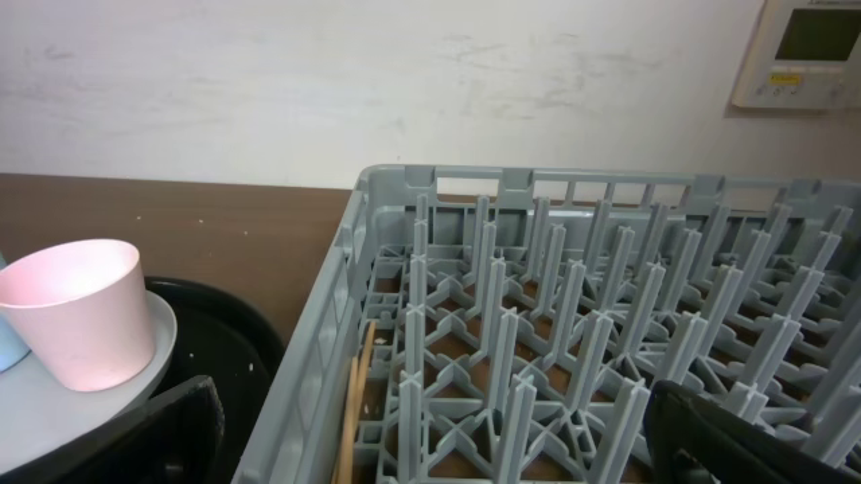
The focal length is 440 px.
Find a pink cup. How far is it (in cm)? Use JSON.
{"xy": [73, 300], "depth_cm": 25.1}
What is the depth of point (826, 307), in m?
0.40
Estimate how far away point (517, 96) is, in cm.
55.8
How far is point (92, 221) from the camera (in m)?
0.53
